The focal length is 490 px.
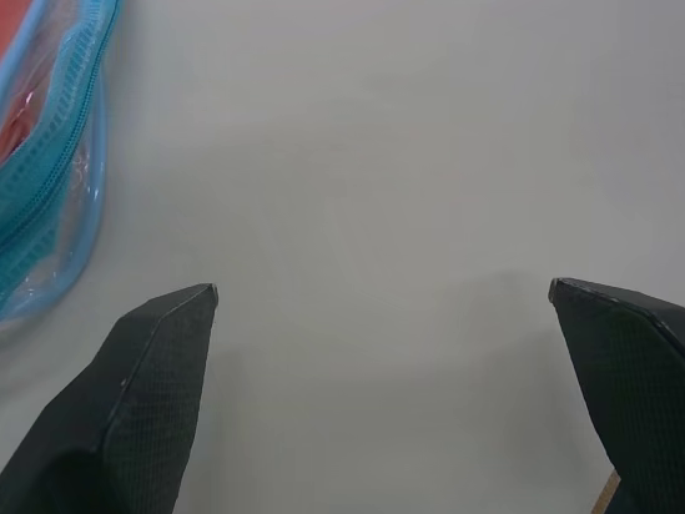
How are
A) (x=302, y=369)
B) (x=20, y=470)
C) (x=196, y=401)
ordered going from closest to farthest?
(x=20, y=470) < (x=196, y=401) < (x=302, y=369)

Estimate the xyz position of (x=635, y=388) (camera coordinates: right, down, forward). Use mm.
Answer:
(43, 20, 73)

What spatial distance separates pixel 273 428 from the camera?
0.11 m

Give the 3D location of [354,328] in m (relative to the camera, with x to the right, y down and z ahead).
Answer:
(0.003, 0.017, 0.120)

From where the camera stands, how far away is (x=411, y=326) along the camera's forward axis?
0.12 m

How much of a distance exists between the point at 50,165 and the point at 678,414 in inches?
5.00

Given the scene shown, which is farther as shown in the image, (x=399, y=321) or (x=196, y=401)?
(x=399, y=321)

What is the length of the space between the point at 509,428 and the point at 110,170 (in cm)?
12.8

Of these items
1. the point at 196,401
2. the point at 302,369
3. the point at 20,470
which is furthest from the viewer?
the point at 302,369

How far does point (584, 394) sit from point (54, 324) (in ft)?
0.42

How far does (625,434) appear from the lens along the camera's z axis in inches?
2.99

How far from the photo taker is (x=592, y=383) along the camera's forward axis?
86mm

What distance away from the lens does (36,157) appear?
106mm

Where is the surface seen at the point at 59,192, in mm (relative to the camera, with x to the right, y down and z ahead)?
(-67, -15, 114)

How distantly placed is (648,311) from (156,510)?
75mm

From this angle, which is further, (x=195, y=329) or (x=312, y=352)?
(x=312, y=352)

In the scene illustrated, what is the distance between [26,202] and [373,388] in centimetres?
8.8

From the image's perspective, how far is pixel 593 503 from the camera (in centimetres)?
9.6

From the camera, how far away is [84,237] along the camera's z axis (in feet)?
0.44

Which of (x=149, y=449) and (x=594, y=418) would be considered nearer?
(x=149, y=449)

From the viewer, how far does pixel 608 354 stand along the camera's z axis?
3.18 inches

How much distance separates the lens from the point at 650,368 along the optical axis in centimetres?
7.0
